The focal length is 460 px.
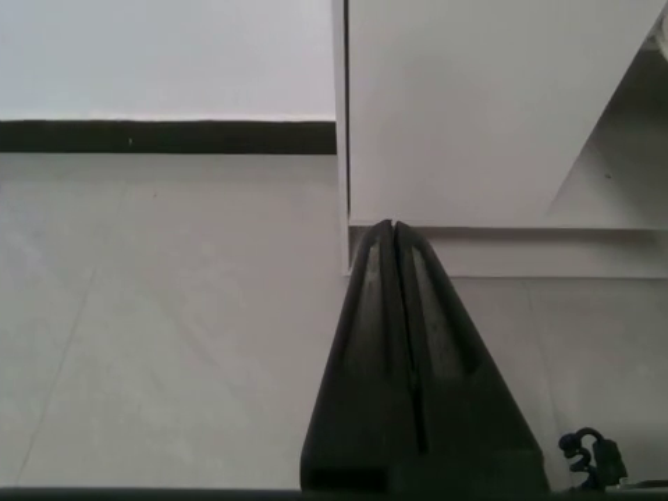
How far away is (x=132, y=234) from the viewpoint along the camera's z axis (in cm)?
62.7

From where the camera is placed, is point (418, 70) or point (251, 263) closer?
point (418, 70)

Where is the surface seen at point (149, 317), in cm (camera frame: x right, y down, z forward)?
(-22.5, 8.2, 56.0)

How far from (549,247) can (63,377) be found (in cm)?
60.7

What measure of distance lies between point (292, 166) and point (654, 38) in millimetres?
473

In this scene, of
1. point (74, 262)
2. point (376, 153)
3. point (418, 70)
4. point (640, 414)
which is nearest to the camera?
point (418, 70)

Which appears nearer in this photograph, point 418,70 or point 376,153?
point 418,70

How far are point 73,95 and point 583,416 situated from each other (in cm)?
75.3

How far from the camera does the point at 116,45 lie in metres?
0.569

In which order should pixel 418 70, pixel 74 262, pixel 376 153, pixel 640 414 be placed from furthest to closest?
pixel 74 262 > pixel 640 414 > pixel 376 153 > pixel 418 70

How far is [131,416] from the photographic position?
0.497 meters

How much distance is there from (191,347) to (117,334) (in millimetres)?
92

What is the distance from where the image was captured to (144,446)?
48.0 cm

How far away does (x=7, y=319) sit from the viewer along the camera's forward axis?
0.563 meters

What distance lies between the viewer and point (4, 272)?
0.598 metres

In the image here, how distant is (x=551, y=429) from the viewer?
0.476 m

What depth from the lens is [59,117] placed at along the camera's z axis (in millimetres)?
656

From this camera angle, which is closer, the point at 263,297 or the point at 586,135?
the point at 586,135

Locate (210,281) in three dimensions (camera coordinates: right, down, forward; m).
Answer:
(-0.158, 0.040, 0.585)

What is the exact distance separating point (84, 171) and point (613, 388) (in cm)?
76.4

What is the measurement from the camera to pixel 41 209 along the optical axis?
2.136 ft

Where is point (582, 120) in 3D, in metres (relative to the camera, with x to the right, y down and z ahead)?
(0.202, -0.106, 0.362)

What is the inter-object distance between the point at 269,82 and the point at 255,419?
0.419 metres
